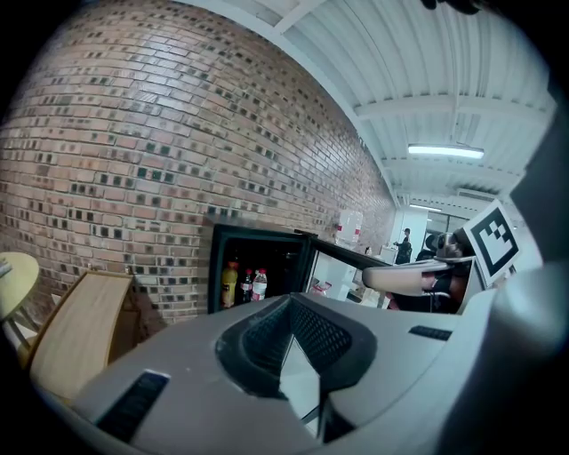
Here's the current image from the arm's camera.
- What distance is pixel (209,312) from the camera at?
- 337 millimetres.
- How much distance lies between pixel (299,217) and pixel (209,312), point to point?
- 901 millimetres.
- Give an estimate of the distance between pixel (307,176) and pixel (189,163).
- 839 millimetres.
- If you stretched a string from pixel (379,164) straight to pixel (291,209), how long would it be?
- 2510 millimetres.
